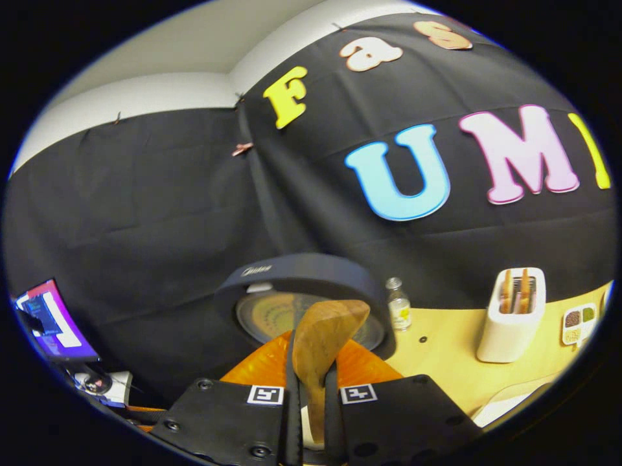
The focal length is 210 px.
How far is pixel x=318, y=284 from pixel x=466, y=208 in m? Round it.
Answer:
0.58 m
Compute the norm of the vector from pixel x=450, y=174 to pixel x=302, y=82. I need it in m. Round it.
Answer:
0.69 m
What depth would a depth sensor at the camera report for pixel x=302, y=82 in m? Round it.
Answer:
0.64 m
